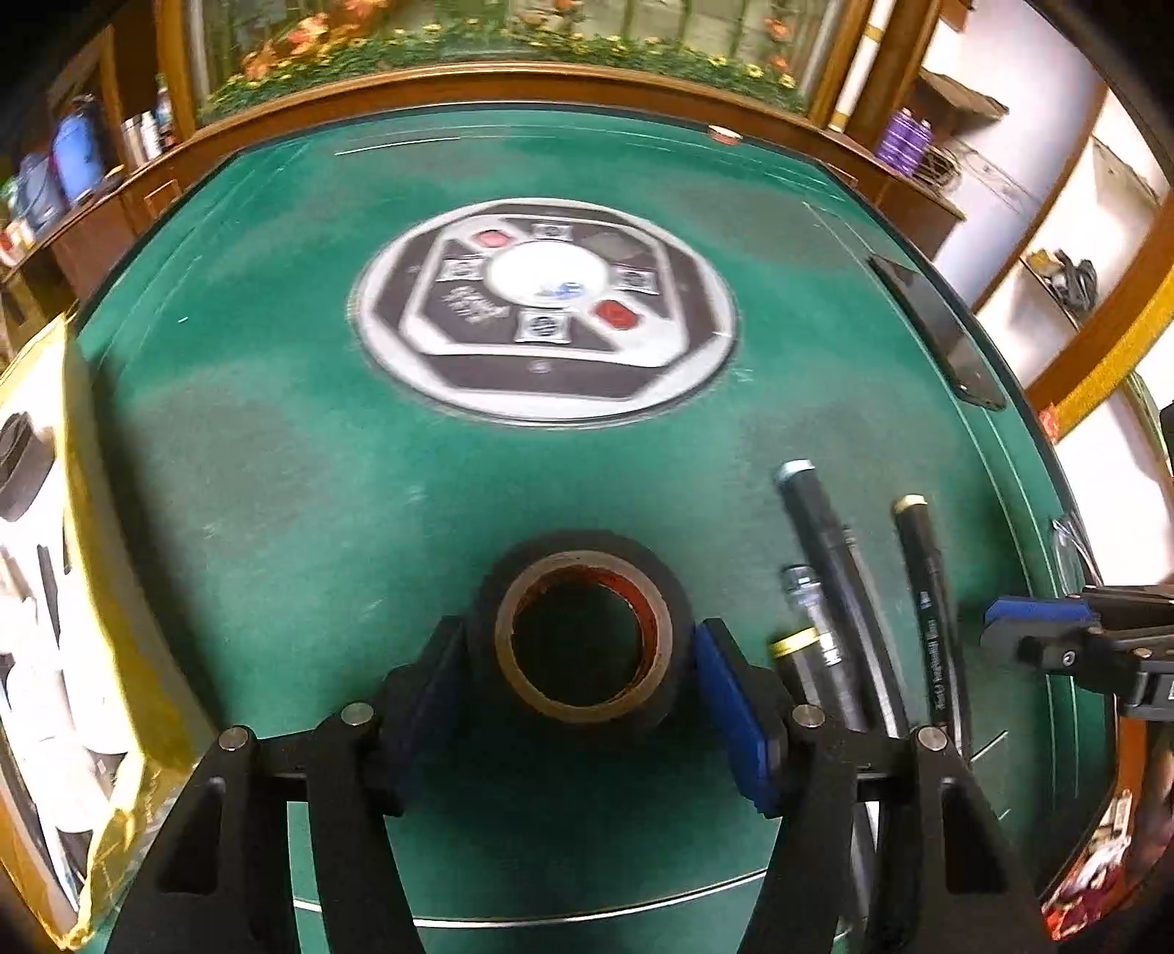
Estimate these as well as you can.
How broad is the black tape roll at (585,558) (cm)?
Probably around 5.9 centimetres.
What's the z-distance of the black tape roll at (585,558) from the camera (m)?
0.123 metres.
